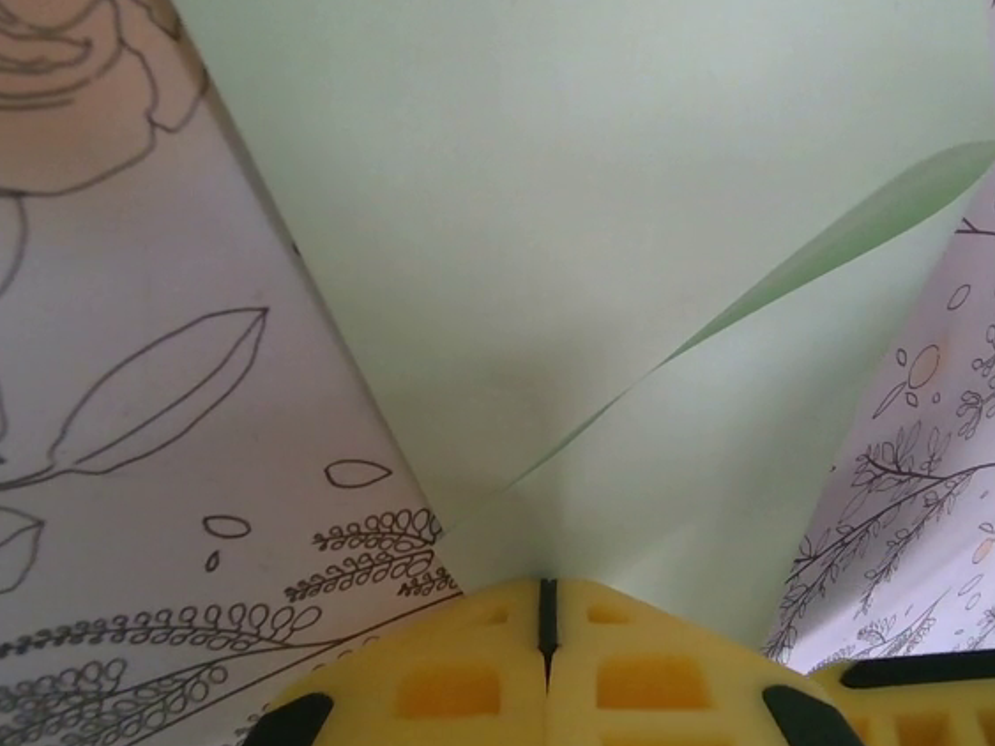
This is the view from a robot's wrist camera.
Using the camera on my hand, how far up or down is the paper @ 536,151 from where I point?
Up 61 mm
